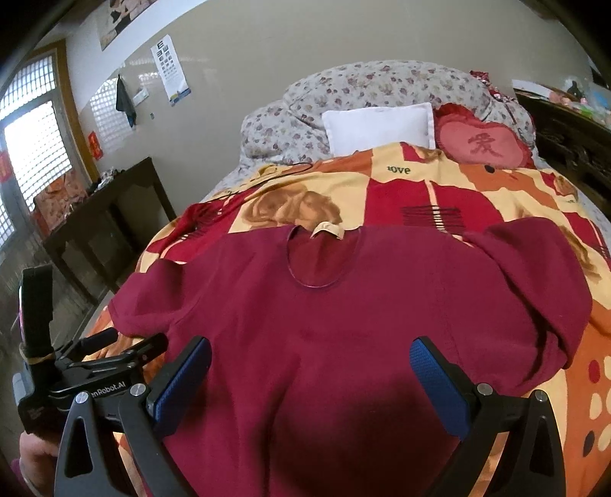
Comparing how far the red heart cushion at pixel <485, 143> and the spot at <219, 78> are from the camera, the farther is the spot at <219, 78>.
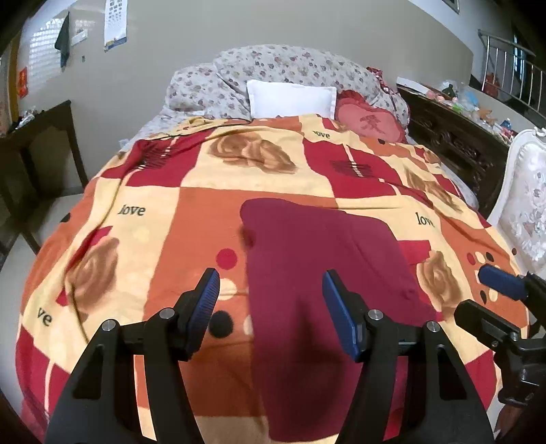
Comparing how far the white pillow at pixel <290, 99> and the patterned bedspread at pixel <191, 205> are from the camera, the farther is the white pillow.
